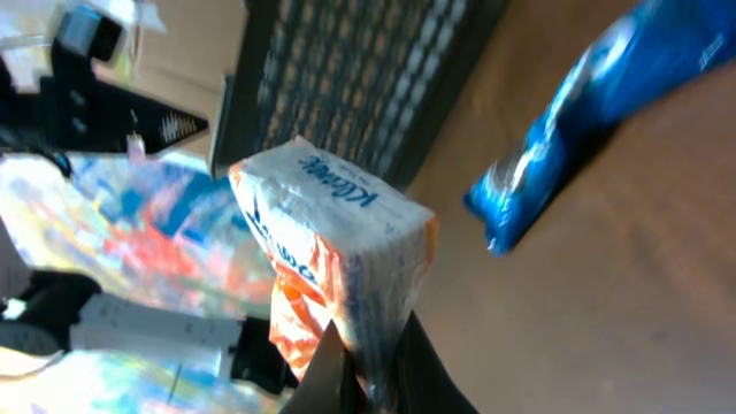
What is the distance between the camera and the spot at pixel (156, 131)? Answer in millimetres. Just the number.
385

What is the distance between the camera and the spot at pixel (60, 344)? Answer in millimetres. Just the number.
436

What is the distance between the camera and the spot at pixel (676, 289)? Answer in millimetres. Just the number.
160

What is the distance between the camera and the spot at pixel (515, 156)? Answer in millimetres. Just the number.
247

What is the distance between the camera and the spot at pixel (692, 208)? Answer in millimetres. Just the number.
164

